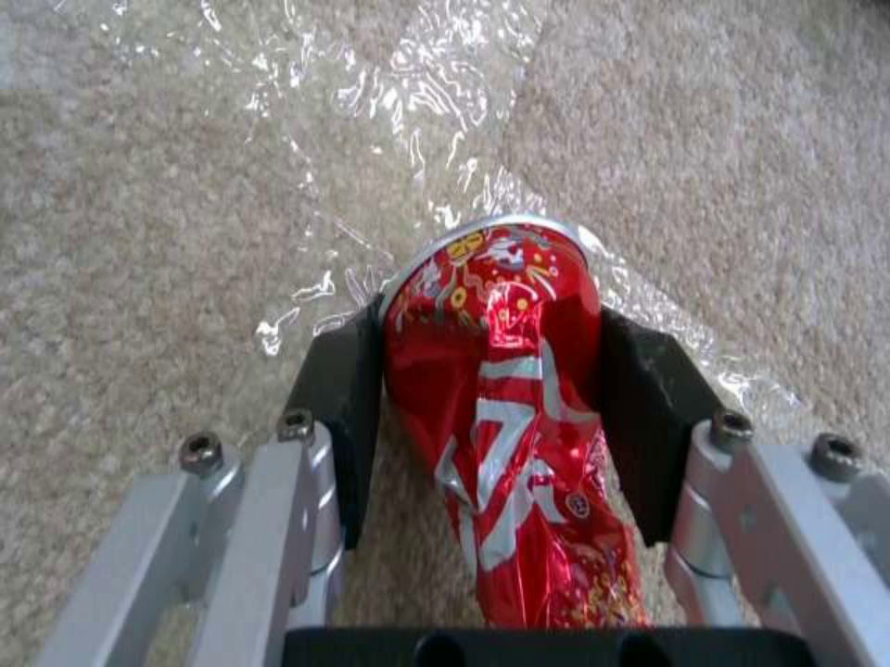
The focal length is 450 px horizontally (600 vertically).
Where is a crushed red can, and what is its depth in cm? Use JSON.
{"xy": [492, 316], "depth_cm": 10.0}
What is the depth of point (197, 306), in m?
0.133
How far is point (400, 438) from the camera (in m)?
0.143
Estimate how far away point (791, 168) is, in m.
0.225
